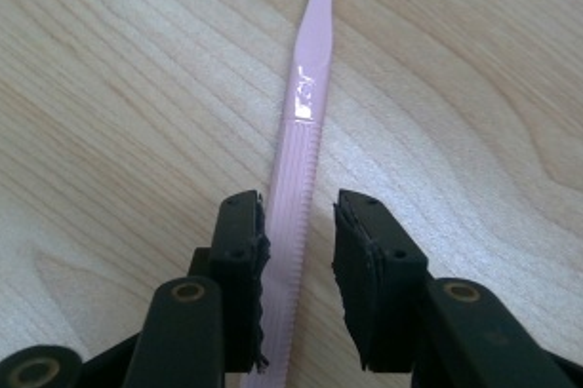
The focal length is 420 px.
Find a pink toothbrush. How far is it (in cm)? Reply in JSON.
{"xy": [288, 193], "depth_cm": 12.5}
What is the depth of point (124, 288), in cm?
12.8
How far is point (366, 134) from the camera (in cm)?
12.9
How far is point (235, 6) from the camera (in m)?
0.136
